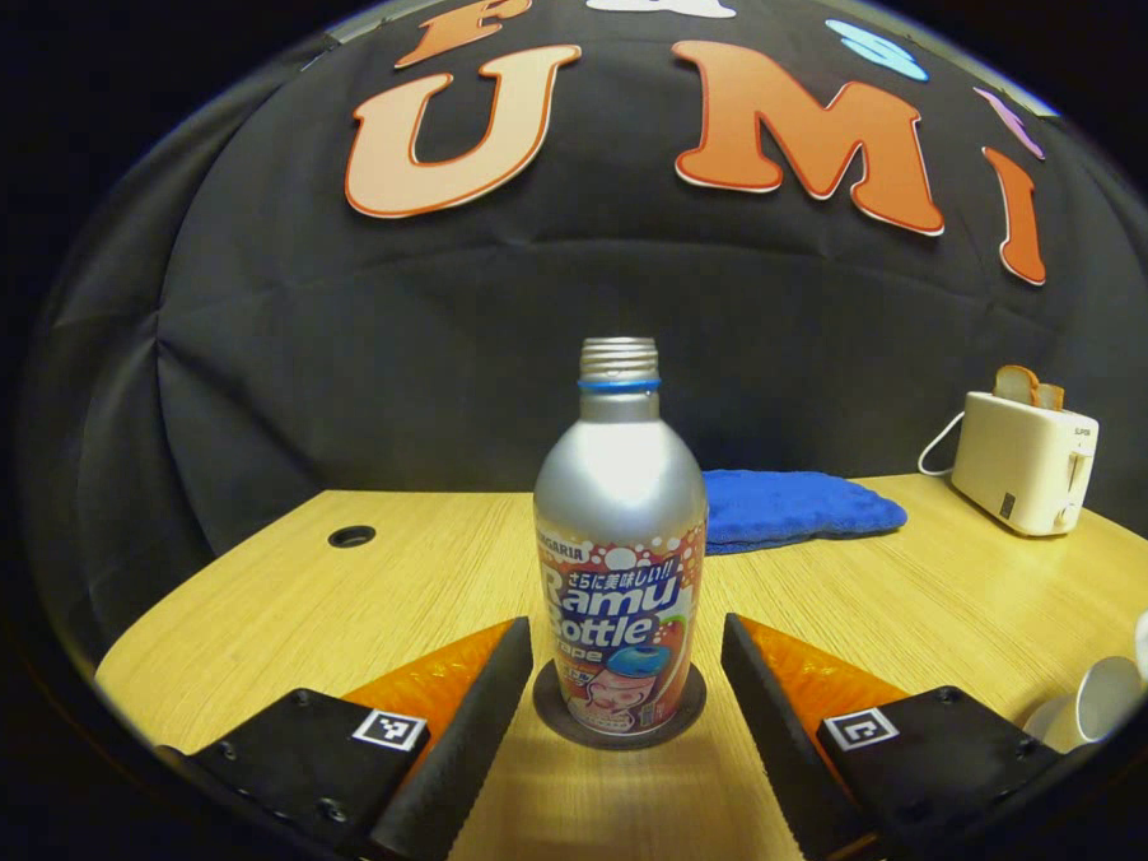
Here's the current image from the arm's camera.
What depth does the camera see the dark round coaster located at 547,694 at? Use mm. 166
How far should the jaws open to grab the bottle located at 621,501? Use mm. 50
How far away does the blue cloth located at 774,507 sit from the point where this was shot? Use mm. 342
Guess how far the bottle located at 621,501 is from the lens. Use mm. 108
